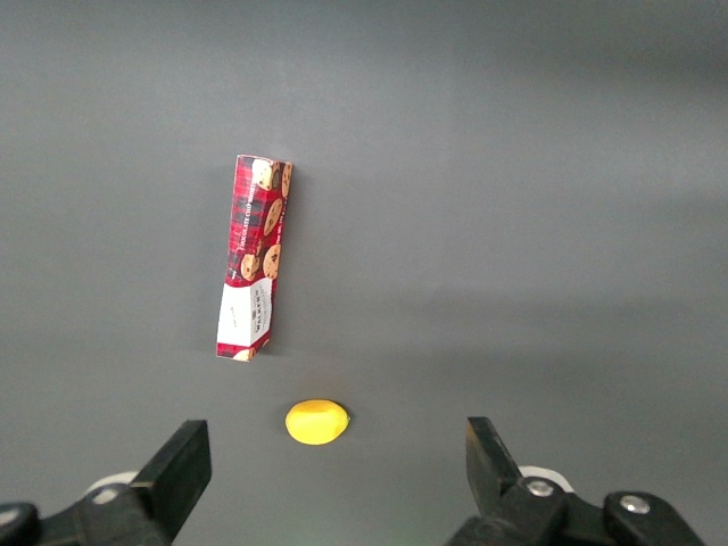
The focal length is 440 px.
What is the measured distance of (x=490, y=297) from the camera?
0.578 metres

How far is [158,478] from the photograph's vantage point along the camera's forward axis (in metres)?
0.108

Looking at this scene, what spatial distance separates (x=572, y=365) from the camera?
1.968 ft

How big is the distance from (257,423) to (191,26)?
0.502 m

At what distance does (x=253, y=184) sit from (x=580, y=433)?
0.553 metres

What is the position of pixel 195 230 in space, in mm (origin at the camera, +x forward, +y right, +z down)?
(547, -214, -61)

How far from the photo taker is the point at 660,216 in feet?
1.837

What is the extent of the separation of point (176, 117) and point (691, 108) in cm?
61.9

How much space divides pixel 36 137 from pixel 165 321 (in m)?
0.265

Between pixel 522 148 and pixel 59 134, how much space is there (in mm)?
558

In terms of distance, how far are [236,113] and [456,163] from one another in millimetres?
272

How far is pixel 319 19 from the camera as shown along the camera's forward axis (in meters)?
0.502

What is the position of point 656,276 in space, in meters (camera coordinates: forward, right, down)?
(0.576, 0.381, -0.003)

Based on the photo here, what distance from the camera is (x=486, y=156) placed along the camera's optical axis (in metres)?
0.538

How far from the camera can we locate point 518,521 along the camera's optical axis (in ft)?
0.281

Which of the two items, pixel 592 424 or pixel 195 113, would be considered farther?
pixel 592 424

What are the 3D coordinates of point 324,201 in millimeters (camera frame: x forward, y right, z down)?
(548, -53, -96)

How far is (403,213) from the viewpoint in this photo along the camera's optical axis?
1.814 feet

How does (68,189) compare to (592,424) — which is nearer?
(68,189)

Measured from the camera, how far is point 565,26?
507 millimetres

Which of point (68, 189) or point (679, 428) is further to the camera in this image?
point (679, 428)
